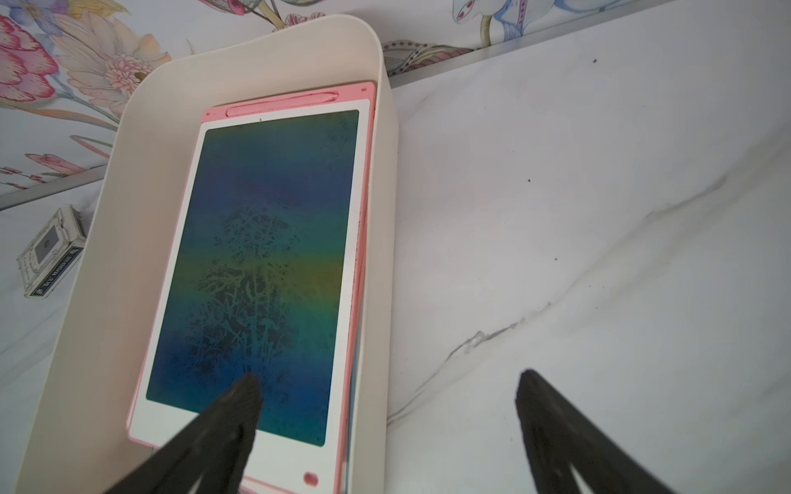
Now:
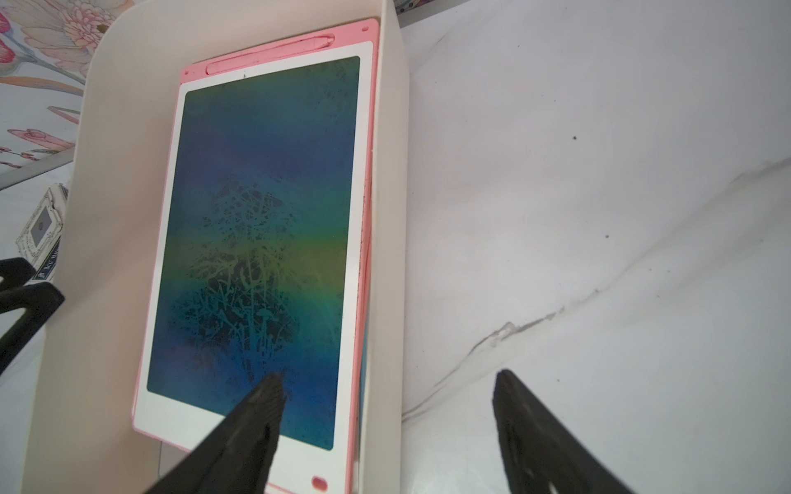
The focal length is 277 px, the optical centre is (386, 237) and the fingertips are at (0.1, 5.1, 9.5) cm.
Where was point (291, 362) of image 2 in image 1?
[289, 366]
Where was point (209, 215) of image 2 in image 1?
[220, 235]
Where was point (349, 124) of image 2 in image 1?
[348, 162]
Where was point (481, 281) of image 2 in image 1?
[456, 296]
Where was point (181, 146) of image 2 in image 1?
[198, 175]
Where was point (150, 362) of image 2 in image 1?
[151, 371]
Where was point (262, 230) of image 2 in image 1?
[269, 249]
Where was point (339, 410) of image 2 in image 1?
[331, 409]
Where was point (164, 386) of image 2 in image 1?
[164, 394]
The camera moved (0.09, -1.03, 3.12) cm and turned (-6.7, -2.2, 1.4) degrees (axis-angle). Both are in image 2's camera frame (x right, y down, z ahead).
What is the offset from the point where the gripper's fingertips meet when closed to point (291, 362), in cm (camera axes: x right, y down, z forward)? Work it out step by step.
Same point in image 1: (289, 366)
Lens distortion: small
With the camera's turn undone = (289, 366) rotated by (6.7, 2.2, -1.4) degrees = (307, 329)
Disparity in y = 329 - 362 = -33 px
Pixels from centre = 329 - 237 = 92 px
Depth = (focal length * move down - pixels from centre * move ahead) / disparity = (277 * (-1.03) - 92 * 3.12) / (-33) = (-285.31 - 287.04) / (-33) = -572.35 / (-33) = 17.3 cm
Right of the camera ≈ -5.9 cm
Down from the camera ≈ 7.3 cm
Offset = (right, down, depth) - fingertips = (-5.9, 7.3, 17.3) - (0.1, 5.1, 9.5) = (-6.0, 2.2, 7.8) cm
Between the fingers? no
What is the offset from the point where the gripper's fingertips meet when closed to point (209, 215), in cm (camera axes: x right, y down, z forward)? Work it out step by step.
Same point in image 1: (220, 235)
Lens distortion: small
With the camera's turn undone = (220, 235) rotated by (6.7, 2.2, -1.4) degrees = (233, 207)
Disparity in x = 233 - 209 = 24 px
Pixels from centre = 233 - 386 = -153 px
Depth = (focal length * move right - pixels from centre * move ahead) / disparity = (277 * 0.09 - (-153) * 3.12) / 24 = (24.93 - (-477.36)) / 24 = 502.29 / 24 = 20.9 cm
Right of the camera ≈ -13.4 cm
Down from the camera ≈ -1.5 cm
Offset = (right, down, depth) - fingertips = (-13.4, -1.5, 20.9) - (0.1, 5.1, 9.5) = (-13.5, -6.6, 11.4) cm
Between the fingers? no
